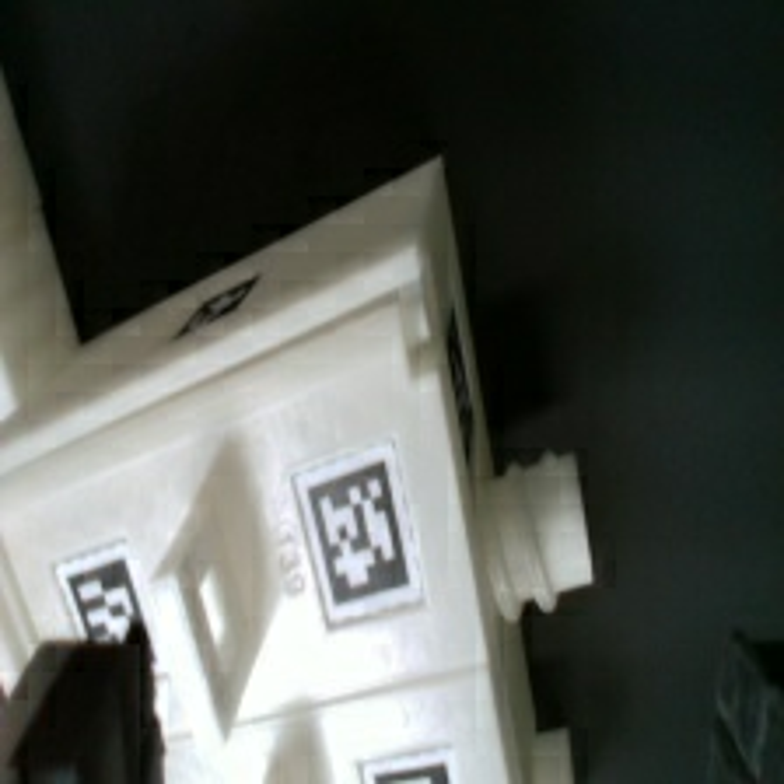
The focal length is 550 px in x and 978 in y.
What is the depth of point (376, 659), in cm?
14.0
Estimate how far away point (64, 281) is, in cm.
19.6
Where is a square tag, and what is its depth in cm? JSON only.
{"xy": [355, 509], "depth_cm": 13.1}
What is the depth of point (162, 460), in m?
0.14
